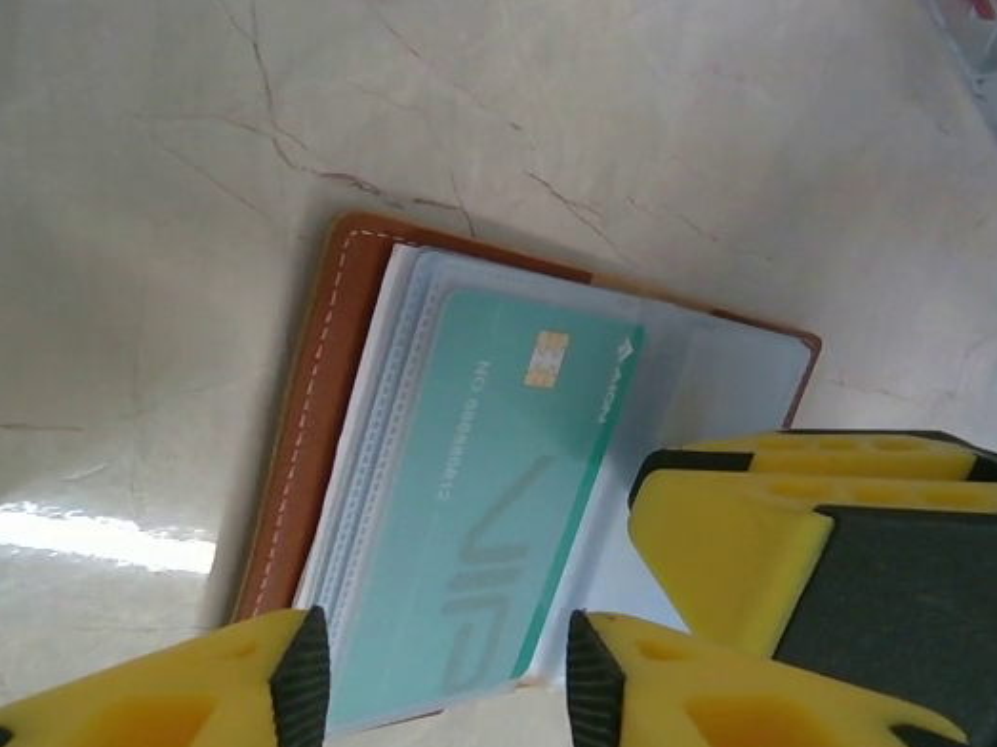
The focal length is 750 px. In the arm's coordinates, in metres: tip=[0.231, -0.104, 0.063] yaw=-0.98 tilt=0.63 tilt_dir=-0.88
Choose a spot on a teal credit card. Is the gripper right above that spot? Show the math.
Teal credit card: at (523, 382)
Where the gripper would land: (295, 499)
Offset right in the picture ≈ 0.044 m
Offset up in the picture ≈ 0.012 m
Picture right, in the arm's axes = (cos(yaw), sin(yaw)) = (cos(-0.98), sin(-0.98)) = (0.557, -0.830)
Picture up, in the arm's axes = (-sin(yaw), cos(yaw)) = (0.830, 0.557)
Move = offset right · picture right + offset up · picture up = 0.044 · (0.557, -0.830) + 0.012 · (0.830, 0.557) = (0.034, -0.030) m
New position = tip + move = (0.231, -0.104) + (0.034, -0.030) = (0.265, -0.134) m
Distance to move = √(0.034² + (-0.030)²) = 0.045 m
Lined up (within 0.02 m)? 0.045 ≥ 0.02, so no
